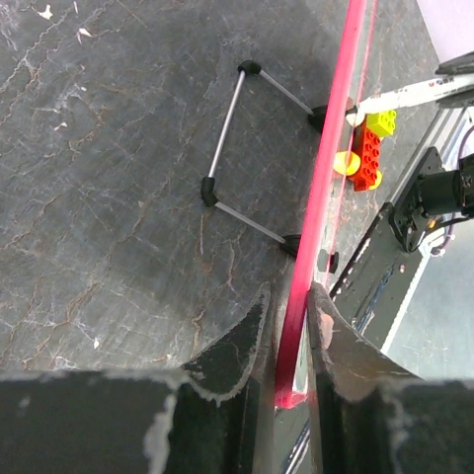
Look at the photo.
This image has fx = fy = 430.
[request] Is the gripper's aim off the pink strip at column 332, row 130 by no more than 1.8 cm? True or false?
[reply] false
